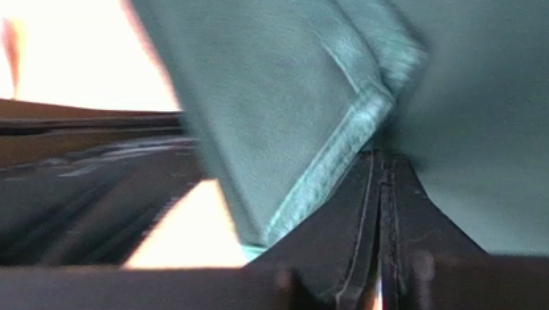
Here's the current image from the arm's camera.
From the lens, the spot at (222, 36) is about 152 millimeters away.
The camera is separated from the spot at (341, 53) by 132 millimeters.
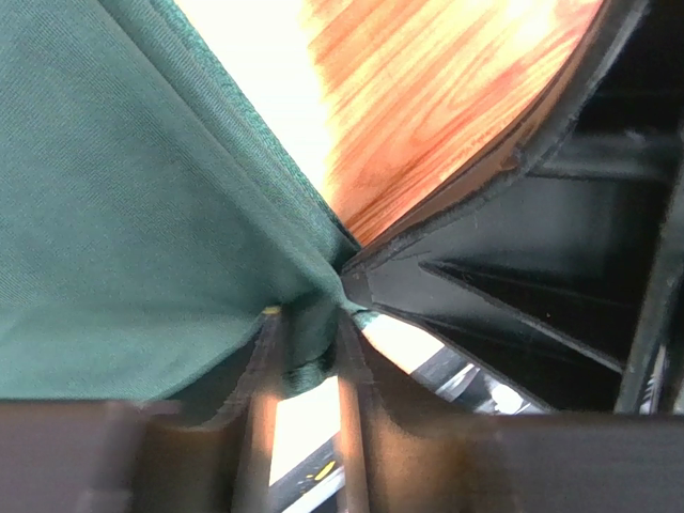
From the lens, the spot at (184, 351) is about 143 millimeters away.
The camera is separated from the spot at (307, 103) by 126 millimeters.
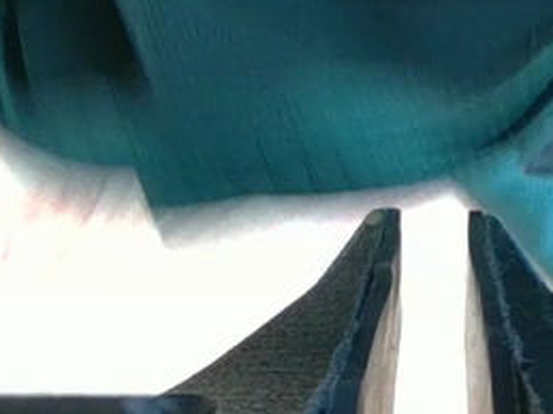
From the lens, the spot at (35, 169) is about 165 millimeters away.
The camera is separated from the spot at (351, 406) by 83 millimeters.
